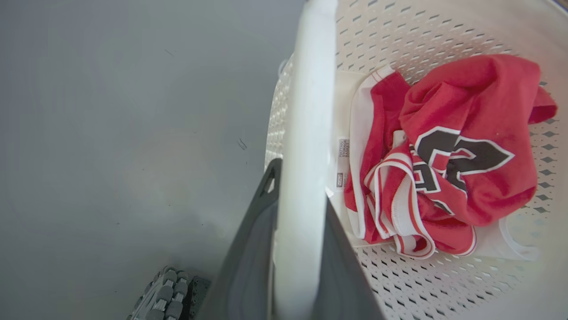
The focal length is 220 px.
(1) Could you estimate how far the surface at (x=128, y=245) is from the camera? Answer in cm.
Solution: Approximately 19.5 cm.
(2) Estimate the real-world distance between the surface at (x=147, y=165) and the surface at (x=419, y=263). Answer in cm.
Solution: ~26.6 cm
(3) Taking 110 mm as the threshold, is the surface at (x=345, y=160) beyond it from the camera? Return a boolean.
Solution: true
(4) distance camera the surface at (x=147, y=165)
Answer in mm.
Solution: Its depth is about 192 mm.
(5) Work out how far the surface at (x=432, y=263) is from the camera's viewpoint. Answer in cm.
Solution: Roughly 19.6 cm from the viewpoint.
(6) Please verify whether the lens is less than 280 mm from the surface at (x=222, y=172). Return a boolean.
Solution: true
